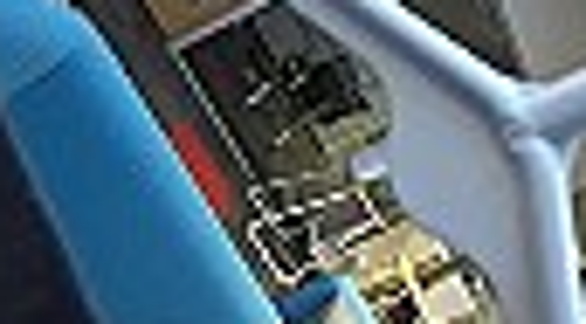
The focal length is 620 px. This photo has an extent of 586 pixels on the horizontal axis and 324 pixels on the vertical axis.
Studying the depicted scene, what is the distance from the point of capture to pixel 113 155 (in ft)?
4.159

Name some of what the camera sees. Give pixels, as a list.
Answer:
- white hanger [486,134]

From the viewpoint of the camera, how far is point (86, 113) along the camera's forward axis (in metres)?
1.252

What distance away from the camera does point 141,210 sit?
1.292m

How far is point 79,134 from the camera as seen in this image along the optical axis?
1.256 m

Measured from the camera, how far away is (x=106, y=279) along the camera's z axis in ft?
4.258
